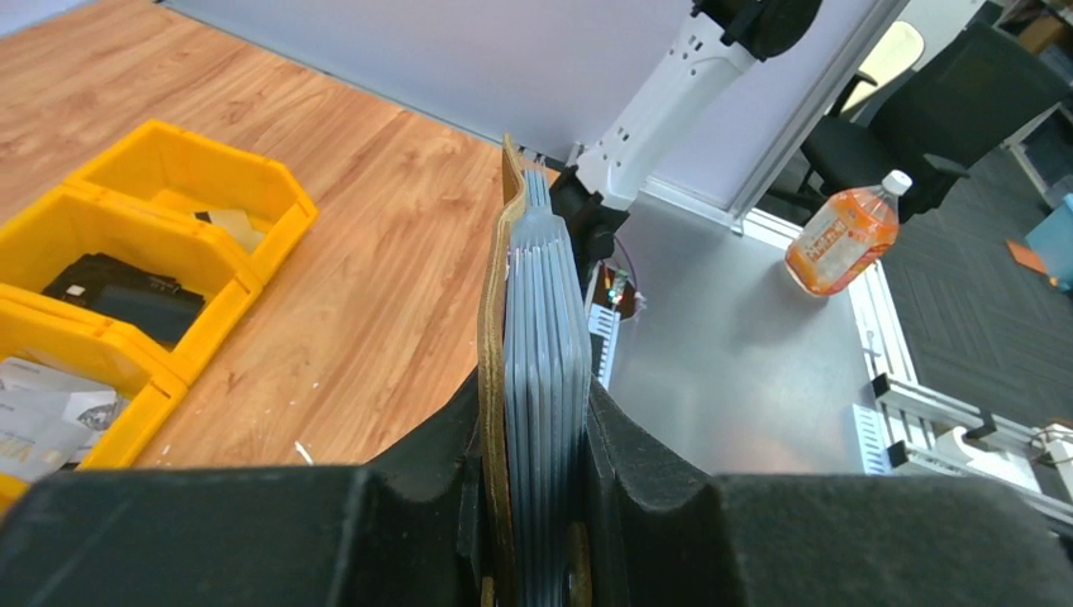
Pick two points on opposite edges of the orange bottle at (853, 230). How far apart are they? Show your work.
Real size ≈ 10.5 cm
Edge pixels: (825, 202), (879, 256)
Size in the image = √((879 − 825)² + (256 − 202)²) = 76 px
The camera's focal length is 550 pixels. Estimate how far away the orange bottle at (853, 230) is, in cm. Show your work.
Distance = focal length × real size / size in the image = 550 × 10.5 / 76 = 76.0 cm
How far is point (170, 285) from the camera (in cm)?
52.0
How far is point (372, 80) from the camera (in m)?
0.910
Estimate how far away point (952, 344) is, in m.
2.378
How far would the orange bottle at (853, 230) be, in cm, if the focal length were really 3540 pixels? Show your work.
Distance = focal length × real size / size in the image = 3540 × 10.5 / 76 = 489.1 cm
